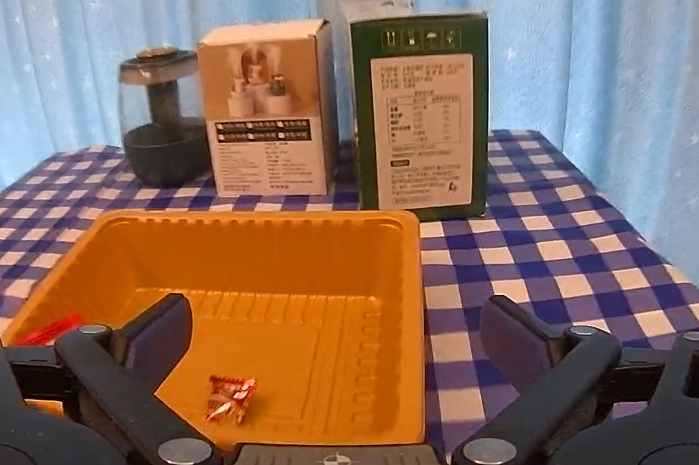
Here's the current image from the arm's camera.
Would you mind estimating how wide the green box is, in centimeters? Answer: 12.6
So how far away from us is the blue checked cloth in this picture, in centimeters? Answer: 45.3
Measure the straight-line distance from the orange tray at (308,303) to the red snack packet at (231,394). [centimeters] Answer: 11.4
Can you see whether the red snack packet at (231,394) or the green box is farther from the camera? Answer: green box
